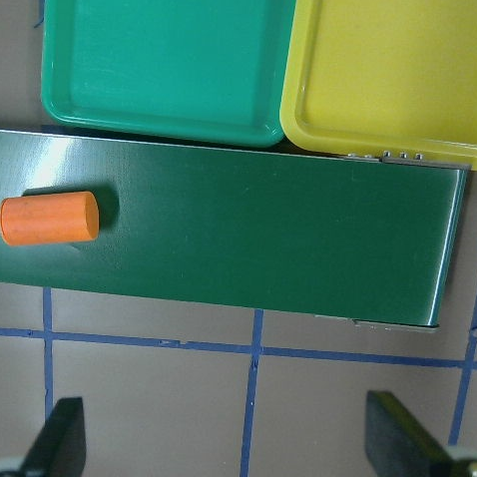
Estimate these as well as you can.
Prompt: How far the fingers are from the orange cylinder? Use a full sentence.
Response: The distance from the fingertips to the orange cylinder is 11.6 in.

